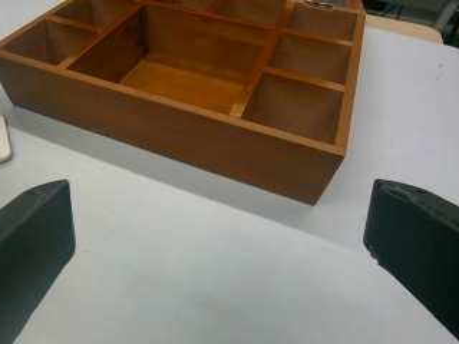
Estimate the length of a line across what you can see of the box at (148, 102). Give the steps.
Real size ≈ 26.1 cm
Endpoints: (13, 102), (352, 102)
Size in the image = 352 − 13 = 339 px
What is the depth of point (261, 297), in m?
0.17
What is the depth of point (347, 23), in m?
0.29
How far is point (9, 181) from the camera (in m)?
0.22
